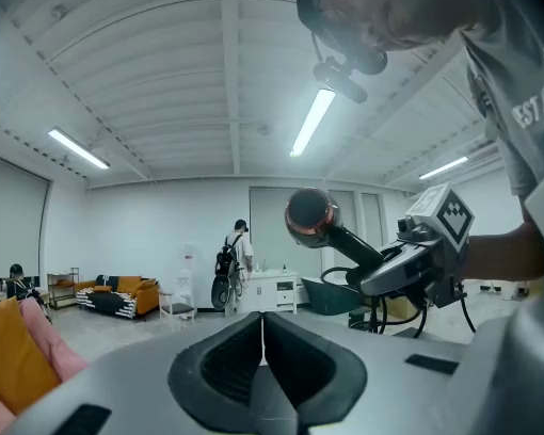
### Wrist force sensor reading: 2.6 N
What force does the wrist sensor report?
The wrist sensor reports a force of 2.6 N.

### Estimate the distance from the camera to the person seen at 236,258. Measure in feet.
7

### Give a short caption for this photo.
Handheld grippers in a bright white room

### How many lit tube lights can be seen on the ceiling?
Three

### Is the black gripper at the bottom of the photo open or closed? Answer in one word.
Closed

### how far away is the white cabinet seen at 271,290 from the camera in this shot
Measure in feet.
8

